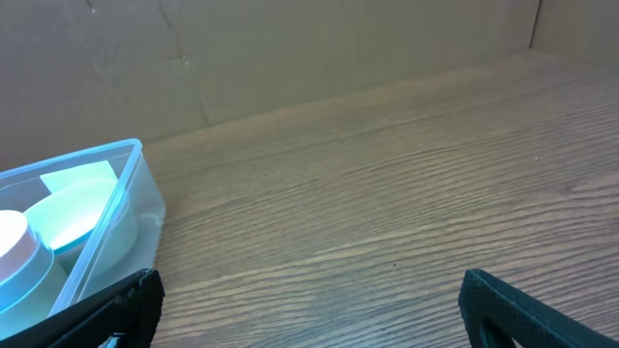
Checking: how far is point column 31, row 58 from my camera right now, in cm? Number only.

50.5

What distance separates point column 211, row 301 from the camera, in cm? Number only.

29.1

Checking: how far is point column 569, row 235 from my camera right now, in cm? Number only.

27.6

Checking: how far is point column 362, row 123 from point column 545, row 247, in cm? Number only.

30.4

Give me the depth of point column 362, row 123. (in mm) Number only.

510

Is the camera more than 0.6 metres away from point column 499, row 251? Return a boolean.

false

